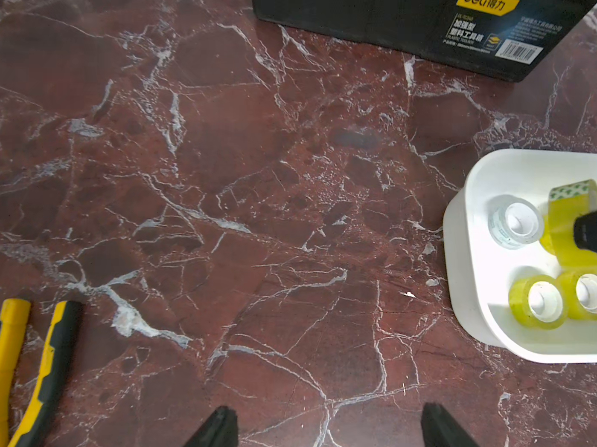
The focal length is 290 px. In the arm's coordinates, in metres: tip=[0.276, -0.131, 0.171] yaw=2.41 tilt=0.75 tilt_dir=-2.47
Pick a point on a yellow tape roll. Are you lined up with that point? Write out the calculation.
Yellow tape roll: pixel (535, 295)
Where the gripper would land if lowered straight down: (299, 369)
Gap right in the picture ≈ 0.231 m
Gap up in the picture ≈ 0.063 m
Picture right, in the arm's axes = (cos(yaw), sin(yaw)) = (cos(2.41), sin(2.41)) = (-0.744, 0.668)
Picture up, in the arm's axes = (-sin(yaw), cos(yaw)) = (-0.668, -0.744)
Move = gap right × picture right + gap up × picture up = 0.231 × (-0.744, 0.668) + 0.063 × (-0.668, -0.744) = (-0.214, 0.107) m
New position = tip + move = (0.276, -0.131) + (-0.214, 0.107) = (0.062, -0.024) m
Length of the move = √((-0.214)² + 0.107²) = 0.239 m
Lined up (within 0.02 m)? 0.239 ≥ 0.02, so no
